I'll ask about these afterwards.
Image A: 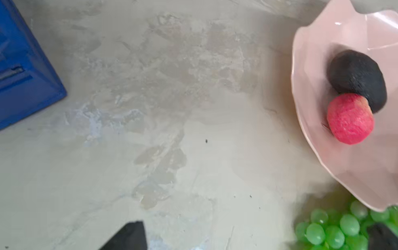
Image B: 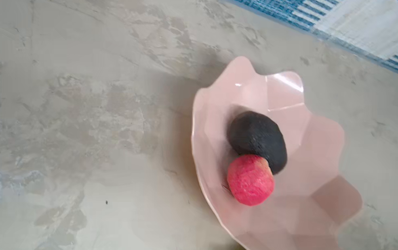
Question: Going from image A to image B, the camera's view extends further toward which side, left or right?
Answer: right

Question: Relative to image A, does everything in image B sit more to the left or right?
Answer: left

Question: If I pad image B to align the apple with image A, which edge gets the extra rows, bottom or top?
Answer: bottom

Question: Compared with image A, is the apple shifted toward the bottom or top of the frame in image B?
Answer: bottom

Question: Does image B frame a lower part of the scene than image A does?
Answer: no

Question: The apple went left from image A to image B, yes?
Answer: yes

